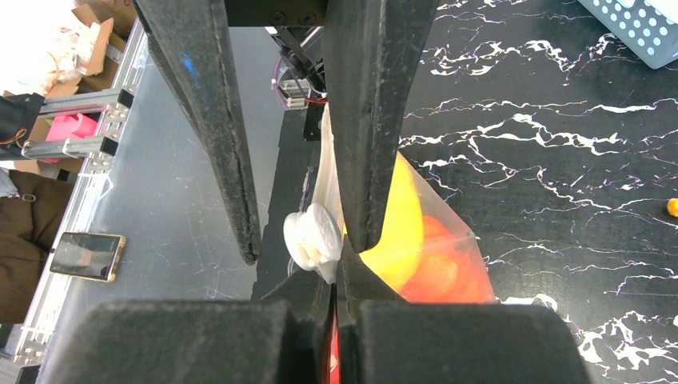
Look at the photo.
please estimate depth for point x=181, y=116
about 647 millimeters
How far apart are point x=118, y=252 and point x=309, y=166 in real space, point to point?
about 367 millimeters
how far between point x=146, y=310 and point x=152, y=272
about 603 millimeters
Based on this photo, what's the distance between point x=625, y=280 and point x=9, y=139?
about 1104 millimeters
Which is farther away in this picture, point x=309, y=166 or point x=146, y=310?
point x=309, y=166
I want to know how far point x=9, y=139 is from the camera.
about 751 millimeters
depth from camera for point x=118, y=252
about 583 millimeters
